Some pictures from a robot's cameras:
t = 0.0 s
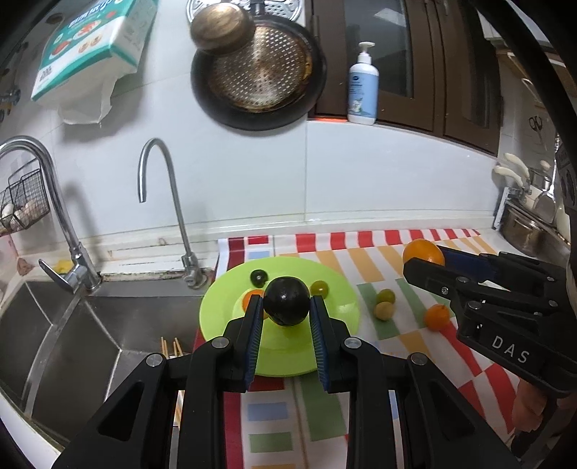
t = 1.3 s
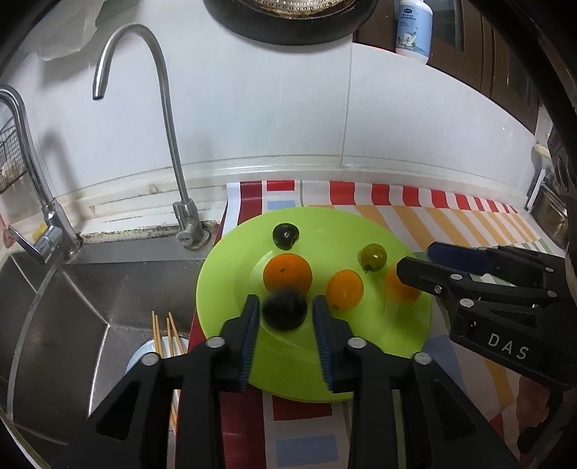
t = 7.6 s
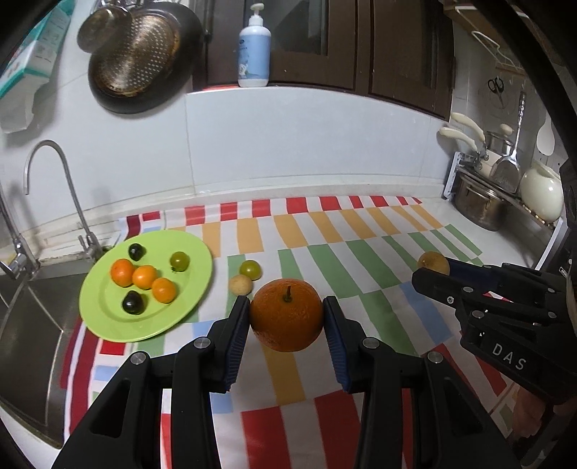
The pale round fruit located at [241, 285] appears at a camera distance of 257 mm.
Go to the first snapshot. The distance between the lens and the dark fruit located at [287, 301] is 117 mm.
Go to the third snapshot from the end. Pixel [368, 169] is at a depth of 413 mm.
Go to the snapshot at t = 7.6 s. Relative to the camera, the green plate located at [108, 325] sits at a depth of 193 mm.
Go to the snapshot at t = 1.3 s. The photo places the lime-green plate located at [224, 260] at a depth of 211 mm.
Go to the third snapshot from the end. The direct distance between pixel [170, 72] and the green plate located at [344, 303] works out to 481 mm.
